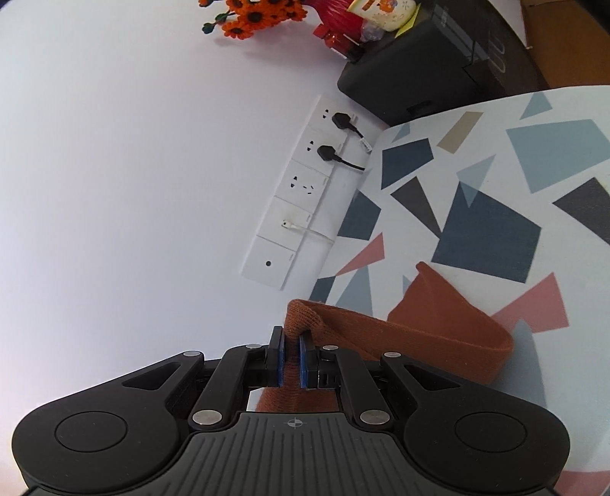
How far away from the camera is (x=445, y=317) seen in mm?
276

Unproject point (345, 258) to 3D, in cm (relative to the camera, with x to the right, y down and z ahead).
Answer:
(10.2, -1.2, 53.4)

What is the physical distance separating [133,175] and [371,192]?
0.461 metres

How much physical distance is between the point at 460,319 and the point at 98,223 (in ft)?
1.996

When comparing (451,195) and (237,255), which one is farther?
(237,255)

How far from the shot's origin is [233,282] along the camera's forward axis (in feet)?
1.870

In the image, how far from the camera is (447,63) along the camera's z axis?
0.298m

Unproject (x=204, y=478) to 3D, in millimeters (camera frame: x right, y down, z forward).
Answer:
(-15, 37, 38)

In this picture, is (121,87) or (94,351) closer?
(121,87)

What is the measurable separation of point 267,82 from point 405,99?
28.1 centimetres

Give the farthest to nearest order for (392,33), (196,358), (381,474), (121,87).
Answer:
(121,87) → (392,33) → (196,358) → (381,474)

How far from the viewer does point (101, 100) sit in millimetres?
408

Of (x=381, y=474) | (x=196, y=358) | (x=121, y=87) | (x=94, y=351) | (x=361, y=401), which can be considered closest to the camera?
(x=381, y=474)

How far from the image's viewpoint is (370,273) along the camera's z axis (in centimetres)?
45.1

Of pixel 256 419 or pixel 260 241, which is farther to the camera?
pixel 260 241

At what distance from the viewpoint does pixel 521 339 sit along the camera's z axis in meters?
0.192

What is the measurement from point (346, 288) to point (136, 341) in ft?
1.465

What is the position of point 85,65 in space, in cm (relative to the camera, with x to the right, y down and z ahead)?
(-43.4, -42.2, 36.8)

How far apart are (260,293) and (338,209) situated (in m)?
0.241

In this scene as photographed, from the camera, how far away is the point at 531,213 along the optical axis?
0.216 meters

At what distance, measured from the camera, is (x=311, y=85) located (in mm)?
529

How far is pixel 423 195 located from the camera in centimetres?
38.9

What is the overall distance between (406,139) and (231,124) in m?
0.339
